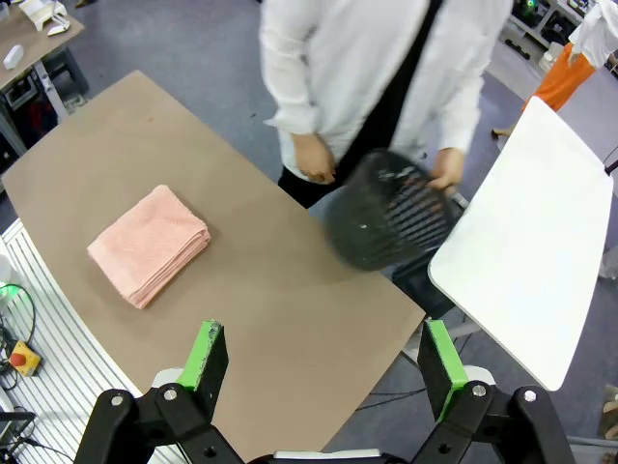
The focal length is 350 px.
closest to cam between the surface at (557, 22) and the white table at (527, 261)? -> white table at (527, 261)
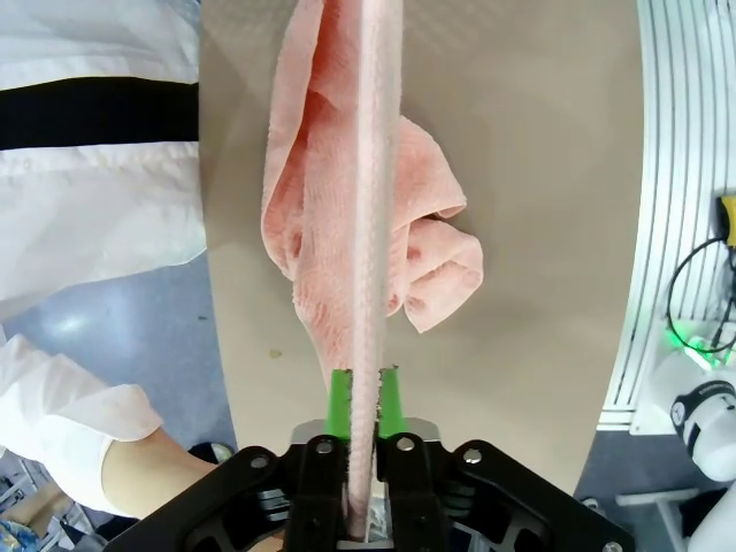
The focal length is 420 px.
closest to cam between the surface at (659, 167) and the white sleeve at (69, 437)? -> white sleeve at (69, 437)
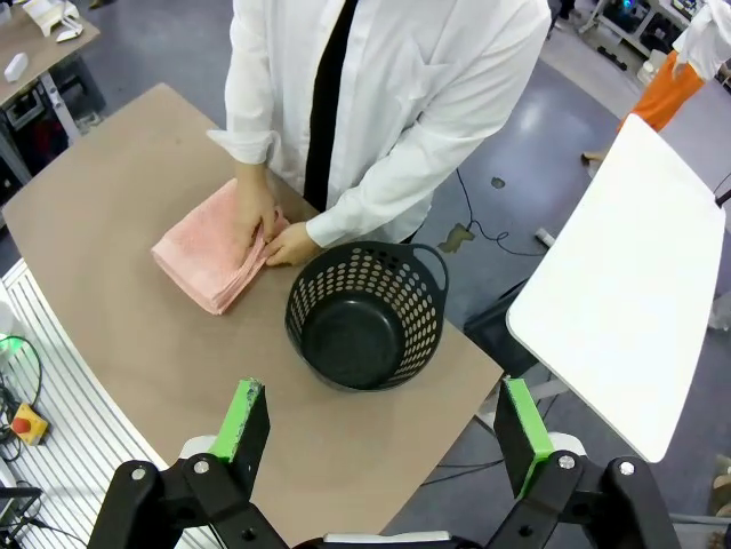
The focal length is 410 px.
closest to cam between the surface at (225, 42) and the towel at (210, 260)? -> towel at (210, 260)
